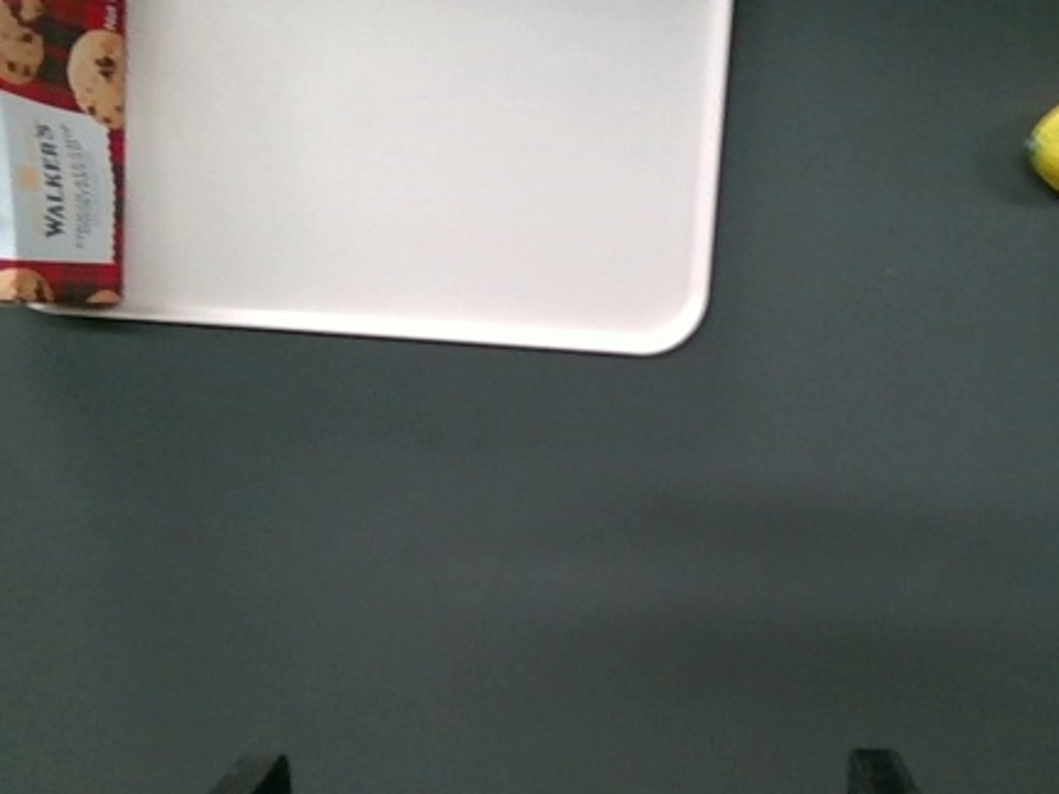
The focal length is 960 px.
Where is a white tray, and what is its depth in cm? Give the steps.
Pixel: (431, 97)
Endpoints: (131, 69), (722, 103)
Size in the image = √((722 − 131)² + (103 − 69)²) = 592 px
Real size ≈ 30.9 cm
Depth = focal length × real size ÷ size in the image = 960 × 30.9 ÷ 592 = 50.1 cm
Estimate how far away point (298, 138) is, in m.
0.499
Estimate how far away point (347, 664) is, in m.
0.551
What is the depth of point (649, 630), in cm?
55.2
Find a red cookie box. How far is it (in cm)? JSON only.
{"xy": [23, 79], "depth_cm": 43.2}
